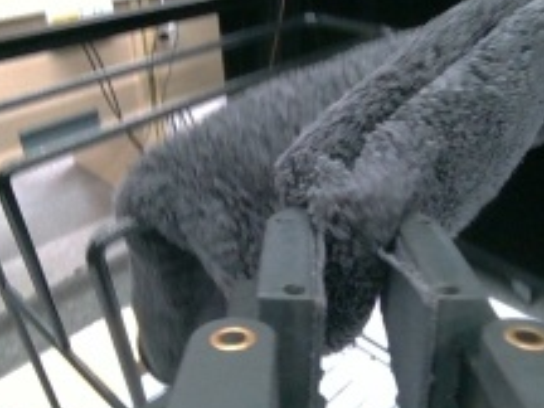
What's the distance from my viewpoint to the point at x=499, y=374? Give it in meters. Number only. 0.06
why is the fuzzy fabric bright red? it's not red, it's grey
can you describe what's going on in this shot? two dark gripper fingers are holding a fold of fluffy grey fabric, which drapes over a black metal rail. behind it there are more thin black bars, a tan box-like surface with some cables, and a bright white area below.
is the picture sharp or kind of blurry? kind of blurry and grainy
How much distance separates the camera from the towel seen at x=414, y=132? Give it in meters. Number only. 0.11
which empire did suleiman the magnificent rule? the ottoman empire
